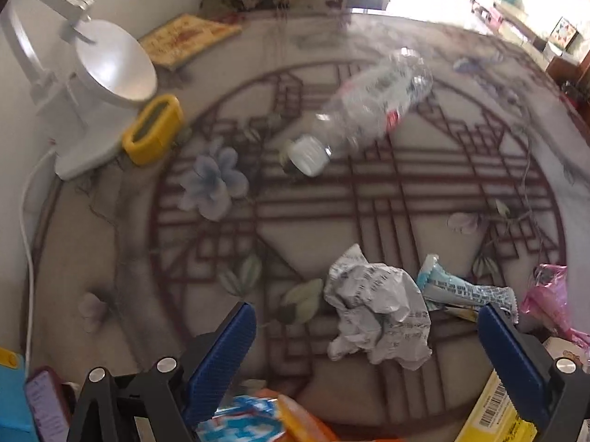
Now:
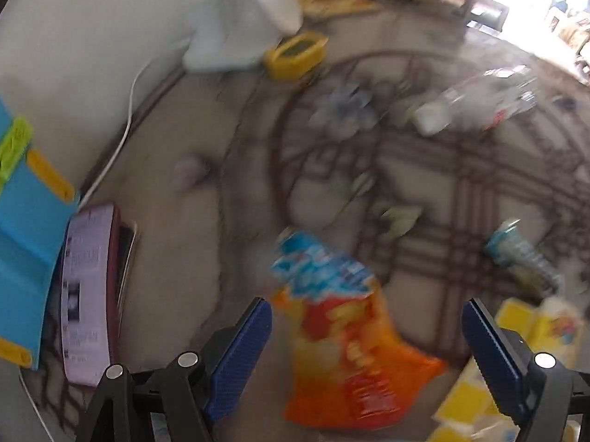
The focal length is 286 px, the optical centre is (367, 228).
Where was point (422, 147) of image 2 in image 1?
[307, 195]
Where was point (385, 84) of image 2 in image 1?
[253, 125]
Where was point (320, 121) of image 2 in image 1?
[188, 206]
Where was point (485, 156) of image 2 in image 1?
[387, 176]
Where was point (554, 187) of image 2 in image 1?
[478, 177]
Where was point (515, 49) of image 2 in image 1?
[403, 21]
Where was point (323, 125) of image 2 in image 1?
[193, 210]
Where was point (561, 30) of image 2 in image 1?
out of view
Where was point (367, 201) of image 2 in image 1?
[262, 291]
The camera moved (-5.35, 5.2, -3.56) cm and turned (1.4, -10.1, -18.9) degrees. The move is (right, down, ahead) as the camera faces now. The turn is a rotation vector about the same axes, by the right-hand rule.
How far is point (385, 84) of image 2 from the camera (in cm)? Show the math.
Same point in image 1: (253, 125)
Lens distortion: too large to triangulate
Estimated depth ≈ 31.9 cm
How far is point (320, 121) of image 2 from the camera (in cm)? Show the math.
Same point in image 1: (188, 206)
Lens distortion: too large to triangulate
Estimated depth ≈ 27.5 cm
